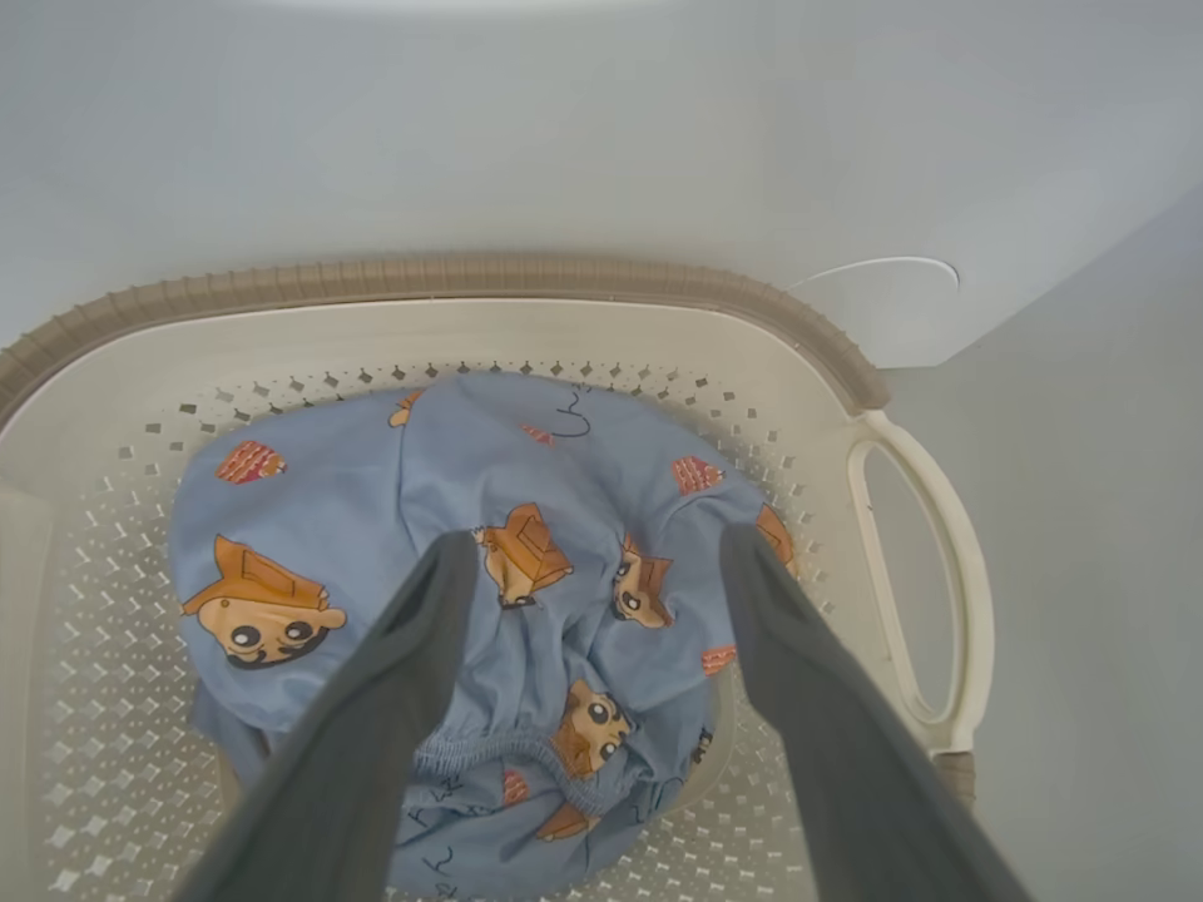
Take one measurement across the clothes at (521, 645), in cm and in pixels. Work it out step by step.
Actual size ≈ 22.5 cm
Edges: (175, 499), (713, 727)
Size in pixels = √((713 − 175)² + (727 − 499)²) = 584 px
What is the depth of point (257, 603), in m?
0.20
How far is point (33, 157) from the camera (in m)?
0.14
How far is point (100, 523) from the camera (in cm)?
19.9
